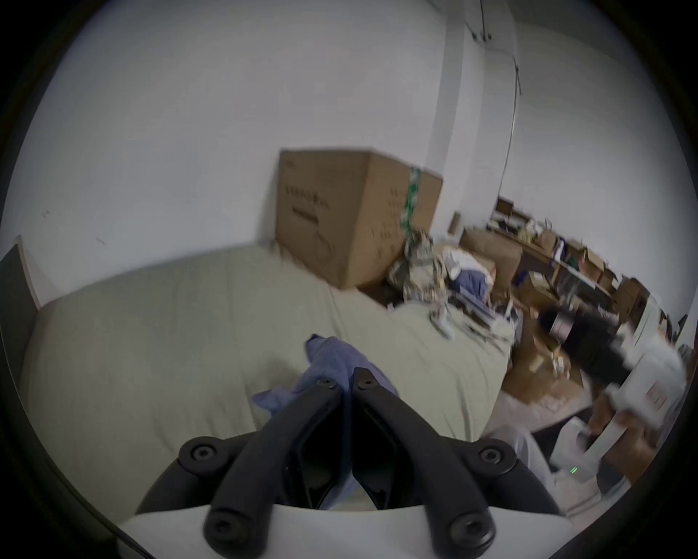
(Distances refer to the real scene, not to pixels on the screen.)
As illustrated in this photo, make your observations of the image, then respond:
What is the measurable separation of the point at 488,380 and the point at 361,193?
67.1cm

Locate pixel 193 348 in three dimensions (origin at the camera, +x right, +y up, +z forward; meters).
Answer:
(-0.385, -0.169, 0.397)

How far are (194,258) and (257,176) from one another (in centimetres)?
49.6

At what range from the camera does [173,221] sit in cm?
67.2

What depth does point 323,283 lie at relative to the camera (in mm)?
785

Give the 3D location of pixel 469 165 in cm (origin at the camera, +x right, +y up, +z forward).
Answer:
(150.9, 144.5, 204.7)

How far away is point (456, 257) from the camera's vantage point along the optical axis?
967mm

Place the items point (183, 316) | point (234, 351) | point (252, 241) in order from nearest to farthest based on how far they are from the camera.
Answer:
point (234, 351)
point (183, 316)
point (252, 241)

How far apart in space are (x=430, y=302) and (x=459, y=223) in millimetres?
2171

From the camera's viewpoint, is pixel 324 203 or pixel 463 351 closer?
pixel 463 351

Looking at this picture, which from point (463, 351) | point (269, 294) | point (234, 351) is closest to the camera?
point (234, 351)

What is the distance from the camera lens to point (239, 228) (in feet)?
3.074

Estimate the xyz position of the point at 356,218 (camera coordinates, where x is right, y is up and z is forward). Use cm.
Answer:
(2.0, 19.4, 62.4)

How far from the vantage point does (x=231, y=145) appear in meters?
0.699

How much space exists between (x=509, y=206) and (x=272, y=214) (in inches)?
108.70

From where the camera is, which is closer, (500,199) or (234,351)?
(234,351)

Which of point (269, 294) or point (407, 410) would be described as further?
point (269, 294)

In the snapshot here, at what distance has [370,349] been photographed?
0.525 m

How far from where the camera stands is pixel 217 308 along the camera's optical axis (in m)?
0.542

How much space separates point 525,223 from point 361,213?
8.838 feet

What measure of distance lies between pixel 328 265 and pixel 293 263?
19.7cm

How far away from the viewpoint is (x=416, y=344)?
570 millimetres

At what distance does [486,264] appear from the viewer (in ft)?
4.045
